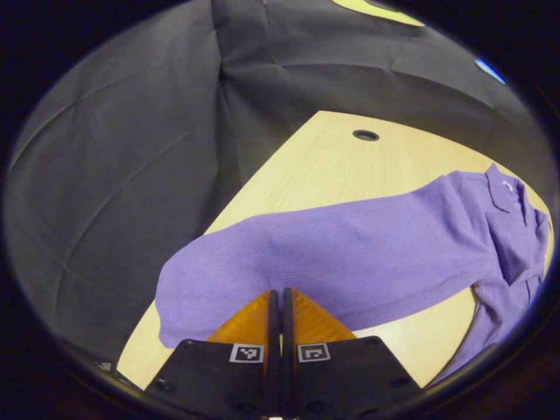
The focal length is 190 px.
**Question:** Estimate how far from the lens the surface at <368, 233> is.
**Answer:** 178 mm

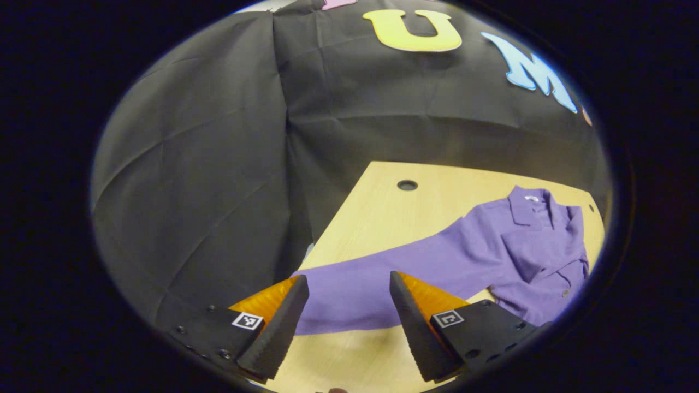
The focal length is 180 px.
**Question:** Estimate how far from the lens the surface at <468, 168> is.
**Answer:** 523 mm

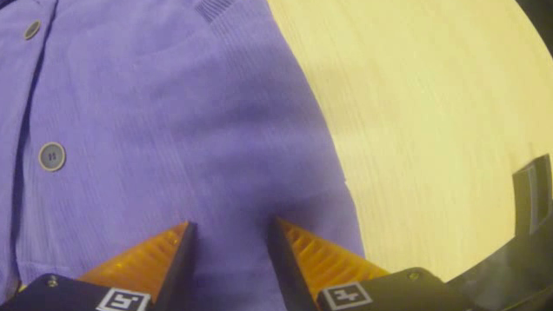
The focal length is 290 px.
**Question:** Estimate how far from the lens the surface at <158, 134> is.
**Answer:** 142 mm

